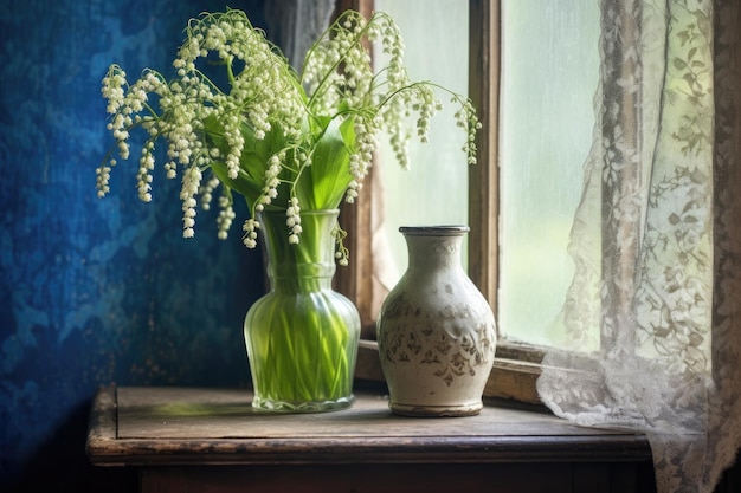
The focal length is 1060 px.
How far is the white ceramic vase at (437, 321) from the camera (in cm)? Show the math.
Edge pixels: (437, 225), (437, 415)
Physical size ≈ 31.2 cm
Apparent size = 415 - 225 = 190 px
Depth = focal length * physical size / apparent size = 1060 * 31.2 / 190 = 174.1 cm
